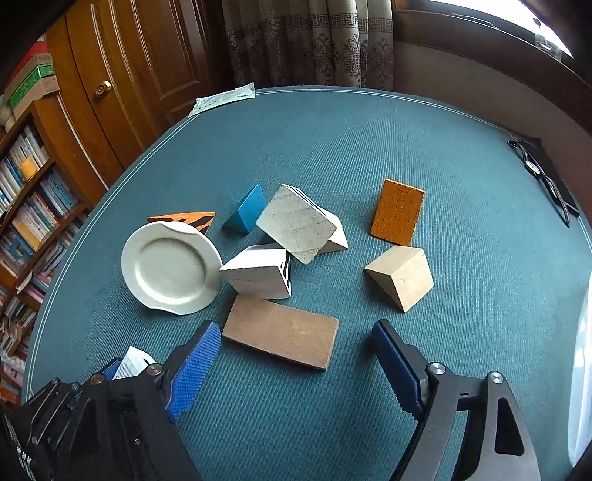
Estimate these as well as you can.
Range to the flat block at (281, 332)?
11.2 cm
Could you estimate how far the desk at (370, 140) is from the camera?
22.1 cm
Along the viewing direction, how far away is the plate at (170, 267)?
12.1 cm
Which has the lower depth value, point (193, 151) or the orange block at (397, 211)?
The orange block at (397, 211)
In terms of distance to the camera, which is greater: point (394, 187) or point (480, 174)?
Point (480, 174)
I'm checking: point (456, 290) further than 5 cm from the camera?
Yes
